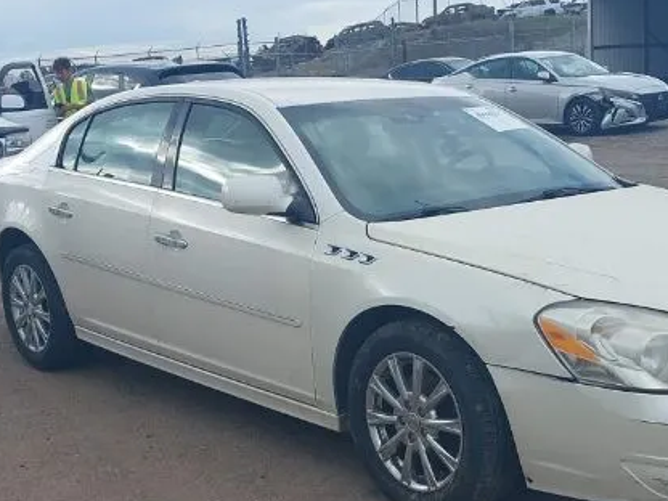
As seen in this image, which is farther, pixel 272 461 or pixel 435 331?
pixel 272 461

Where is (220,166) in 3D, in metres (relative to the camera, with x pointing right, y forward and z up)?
(-0.50, 5.54, 0.37)

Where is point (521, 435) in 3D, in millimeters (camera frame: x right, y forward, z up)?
(637, 4171, -632)

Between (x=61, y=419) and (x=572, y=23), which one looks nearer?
(x=61, y=419)

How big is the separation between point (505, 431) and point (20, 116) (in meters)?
12.0

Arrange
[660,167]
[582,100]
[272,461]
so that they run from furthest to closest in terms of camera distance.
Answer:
[582,100] > [660,167] > [272,461]

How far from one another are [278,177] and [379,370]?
104 cm

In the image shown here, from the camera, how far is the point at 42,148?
272 inches

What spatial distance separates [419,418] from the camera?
14.6 feet

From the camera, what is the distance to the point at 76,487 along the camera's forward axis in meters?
5.09

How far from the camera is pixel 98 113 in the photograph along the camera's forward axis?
654cm

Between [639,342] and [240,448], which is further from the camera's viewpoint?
[240,448]

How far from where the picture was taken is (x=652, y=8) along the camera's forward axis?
3662cm

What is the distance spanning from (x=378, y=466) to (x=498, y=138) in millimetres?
1810

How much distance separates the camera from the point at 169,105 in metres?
5.99

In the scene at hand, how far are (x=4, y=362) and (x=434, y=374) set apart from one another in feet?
12.0

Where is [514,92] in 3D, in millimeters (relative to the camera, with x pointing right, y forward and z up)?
(3004, 20670, 2621)

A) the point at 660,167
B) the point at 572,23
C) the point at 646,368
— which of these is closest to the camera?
the point at 646,368

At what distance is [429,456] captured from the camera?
446 centimetres

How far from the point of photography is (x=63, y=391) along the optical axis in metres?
6.54

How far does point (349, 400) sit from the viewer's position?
474 cm

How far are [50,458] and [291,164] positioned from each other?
171 centimetres

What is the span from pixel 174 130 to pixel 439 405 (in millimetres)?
2166
